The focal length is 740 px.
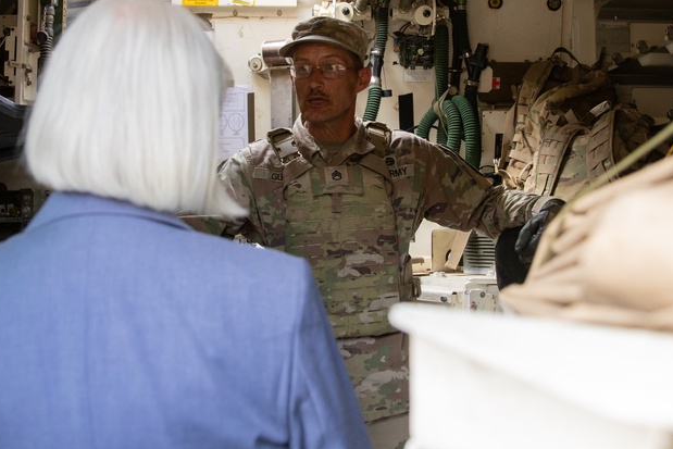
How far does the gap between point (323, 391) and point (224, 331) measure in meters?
0.22

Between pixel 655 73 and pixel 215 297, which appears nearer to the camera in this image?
pixel 215 297

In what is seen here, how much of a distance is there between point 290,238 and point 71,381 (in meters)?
2.09

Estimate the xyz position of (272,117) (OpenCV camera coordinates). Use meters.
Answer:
(-0.38, -0.62, 4.30)

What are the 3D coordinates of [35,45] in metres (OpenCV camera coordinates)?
(-1.41, -0.84, 3.33)

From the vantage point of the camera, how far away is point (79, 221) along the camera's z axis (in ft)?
4.06

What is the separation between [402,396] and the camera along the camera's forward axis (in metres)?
3.26

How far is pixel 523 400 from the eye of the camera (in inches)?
30.5

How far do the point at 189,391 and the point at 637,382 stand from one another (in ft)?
2.54

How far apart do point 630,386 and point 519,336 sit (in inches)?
5.6

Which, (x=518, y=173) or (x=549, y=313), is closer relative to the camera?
(x=549, y=313)

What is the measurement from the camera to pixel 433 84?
4507 mm

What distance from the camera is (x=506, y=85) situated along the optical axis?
176 inches

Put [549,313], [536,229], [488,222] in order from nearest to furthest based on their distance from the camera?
1. [549,313]
2. [536,229]
3. [488,222]

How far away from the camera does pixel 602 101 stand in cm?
419

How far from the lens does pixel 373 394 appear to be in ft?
10.5

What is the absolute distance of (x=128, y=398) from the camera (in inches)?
47.4

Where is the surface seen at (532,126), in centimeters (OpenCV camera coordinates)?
(108, -55, 423)

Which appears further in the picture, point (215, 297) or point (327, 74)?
point (327, 74)

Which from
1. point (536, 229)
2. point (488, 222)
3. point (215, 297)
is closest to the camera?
point (215, 297)

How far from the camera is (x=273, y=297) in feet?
4.12

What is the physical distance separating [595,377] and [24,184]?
370 centimetres

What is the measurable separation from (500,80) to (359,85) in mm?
1280
